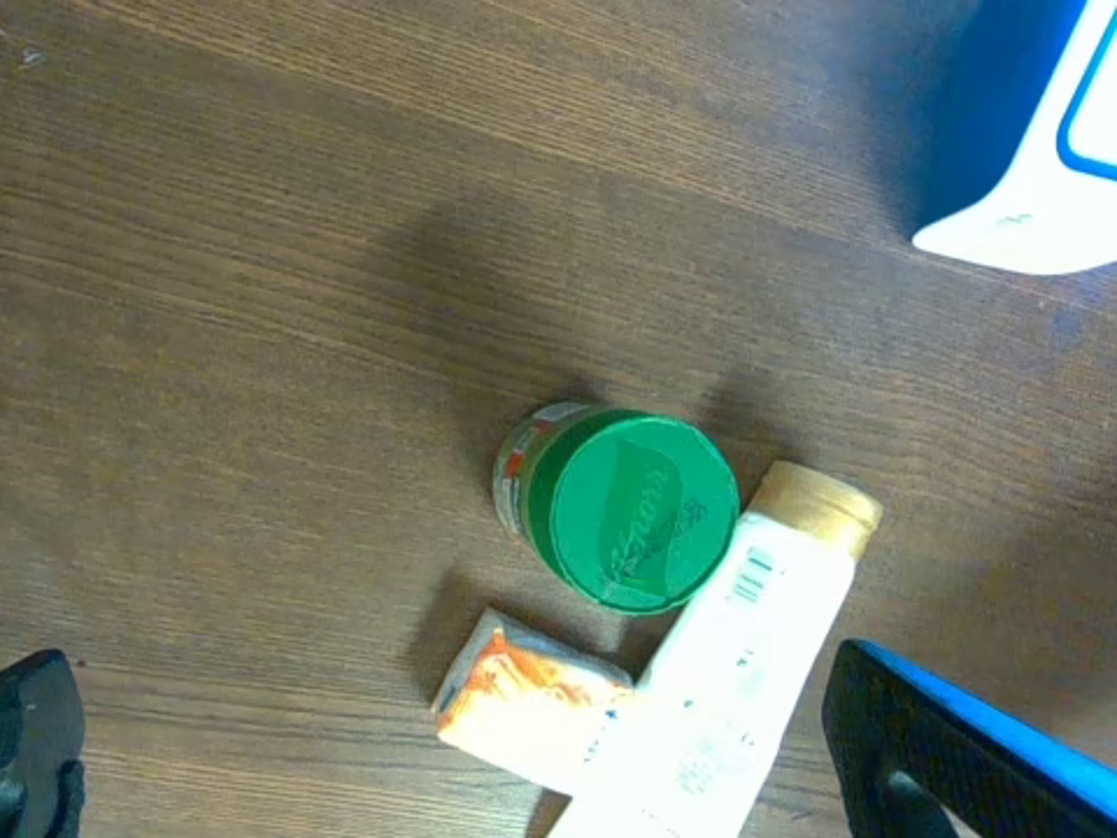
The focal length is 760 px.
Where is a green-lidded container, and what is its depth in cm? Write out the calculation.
Location: (613, 480)
Opposite edges: (557, 574), (673, 420)
Apparent size = sqrt((673 - 557)^2 + (574 - 420)^2) = 193 px
Physical size: about 6.2 cm
Distance = focal length * physical size / apparent size = 760 * 6.2 / 193 = 24.4 cm
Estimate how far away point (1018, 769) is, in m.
0.065
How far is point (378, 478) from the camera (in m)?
0.313
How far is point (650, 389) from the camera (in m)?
0.331
